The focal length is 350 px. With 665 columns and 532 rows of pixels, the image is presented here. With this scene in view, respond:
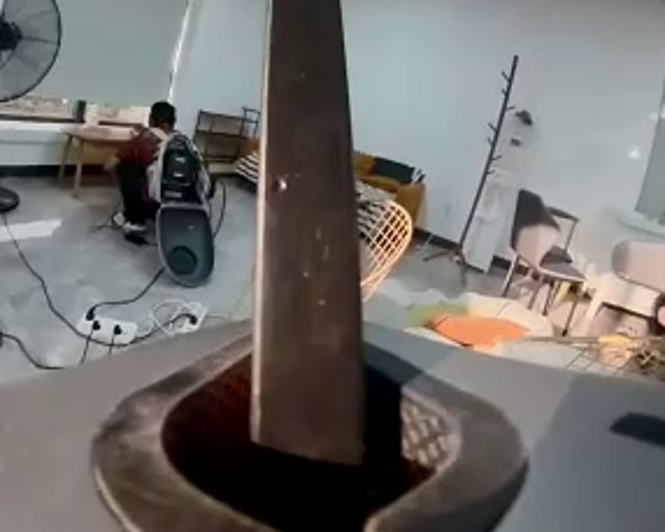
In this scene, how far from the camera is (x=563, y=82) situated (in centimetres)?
258.3

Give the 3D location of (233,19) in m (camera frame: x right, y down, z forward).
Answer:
(-1.125, -2.775, 3.243)

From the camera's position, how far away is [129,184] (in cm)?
197.7

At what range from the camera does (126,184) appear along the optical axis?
6.495ft

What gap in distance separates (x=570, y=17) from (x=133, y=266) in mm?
3970

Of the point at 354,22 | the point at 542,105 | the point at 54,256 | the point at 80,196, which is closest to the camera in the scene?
the point at 54,256

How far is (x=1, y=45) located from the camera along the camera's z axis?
1.23 m

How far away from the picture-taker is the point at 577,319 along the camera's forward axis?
8.542ft

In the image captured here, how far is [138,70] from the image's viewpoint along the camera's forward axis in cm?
277.9

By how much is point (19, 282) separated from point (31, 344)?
44.1cm

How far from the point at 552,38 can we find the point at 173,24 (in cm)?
378.7

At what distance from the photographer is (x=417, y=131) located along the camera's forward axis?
3.31 m

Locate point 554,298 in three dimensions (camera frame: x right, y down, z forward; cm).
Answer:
(164.1, 31.9, 253.9)

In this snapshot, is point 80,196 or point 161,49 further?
point 161,49

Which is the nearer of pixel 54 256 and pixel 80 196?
pixel 54 256

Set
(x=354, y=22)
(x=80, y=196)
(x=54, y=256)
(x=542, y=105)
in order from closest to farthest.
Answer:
(x=54, y=256), (x=80, y=196), (x=542, y=105), (x=354, y=22)

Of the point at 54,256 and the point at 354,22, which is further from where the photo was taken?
the point at 354,22

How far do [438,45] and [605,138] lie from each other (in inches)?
70.68

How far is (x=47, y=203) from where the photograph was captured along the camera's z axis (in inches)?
79.40

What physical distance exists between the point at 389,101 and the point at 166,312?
295.2cm

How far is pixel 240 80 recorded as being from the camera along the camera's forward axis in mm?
3776

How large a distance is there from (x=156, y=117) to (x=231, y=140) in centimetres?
210.2

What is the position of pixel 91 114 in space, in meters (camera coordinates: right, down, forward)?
(-2.273, -1.289, 2.637)
